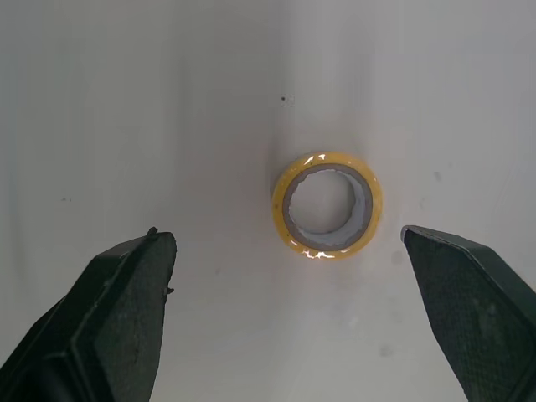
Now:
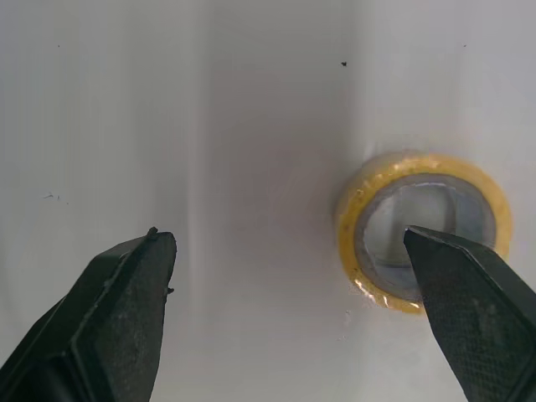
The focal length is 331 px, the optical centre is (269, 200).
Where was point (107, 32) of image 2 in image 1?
[119, 67]
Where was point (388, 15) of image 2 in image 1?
[317, 59]
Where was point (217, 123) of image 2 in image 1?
[201, 132]
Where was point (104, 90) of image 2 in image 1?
[116, 109]
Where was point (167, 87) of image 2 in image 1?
[164, 107]
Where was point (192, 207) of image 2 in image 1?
[184, 194]
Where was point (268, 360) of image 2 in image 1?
[244, 308]
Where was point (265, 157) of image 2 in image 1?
[237, 156]
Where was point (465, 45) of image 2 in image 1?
[368, 79]
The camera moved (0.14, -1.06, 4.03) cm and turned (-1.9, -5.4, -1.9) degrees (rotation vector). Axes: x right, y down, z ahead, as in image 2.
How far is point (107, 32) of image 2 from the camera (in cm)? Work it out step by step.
Same point in image 1: (119, 67)
Lens distortion: small
Corrected for the turn = (119, 67) rotated by (1.9, 5.4, 1.9) degrees = (158, 55)
Parallax in x = 158 - 107 = 51 px
Pixels from centre = 158 - 269 = -111 px
Depth = (focal length * move right - pixels from centre * move ahead) / parallax = (331 * 0.14 - (-111) * 4.03) / 51 = (46.34 - (-447.33)) / 51 = 493.67 / 51 = 9.7 cm
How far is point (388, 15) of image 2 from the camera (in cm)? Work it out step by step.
Same point in image 1: (317, 59)
Lens distortion: small
Corrected for the turn = (317, 59) rotated by (1.9, 5.4, 1.9) degrees = (355, 45)
Parallax in x = 355 - 388 = -33 px
Pixels from centre = 355 - 269 = 86 px
Depth = (focal length * move right - pixels from centre * move ahead) / parallax = (331 * 0.14 - 86 * 4.03) / (-33) = (46.34 - 346.58) / (-33) = -300.24 / (-33) = 9.1 cm
